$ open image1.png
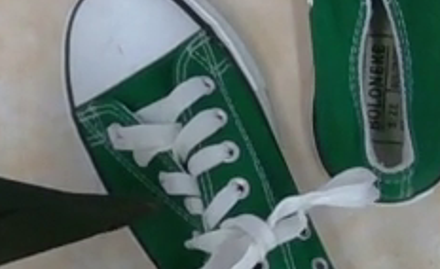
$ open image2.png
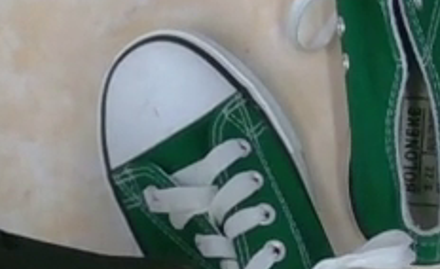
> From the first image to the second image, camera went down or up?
up
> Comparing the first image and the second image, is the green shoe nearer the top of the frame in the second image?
no
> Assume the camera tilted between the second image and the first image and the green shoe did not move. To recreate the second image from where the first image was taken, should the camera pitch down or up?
up
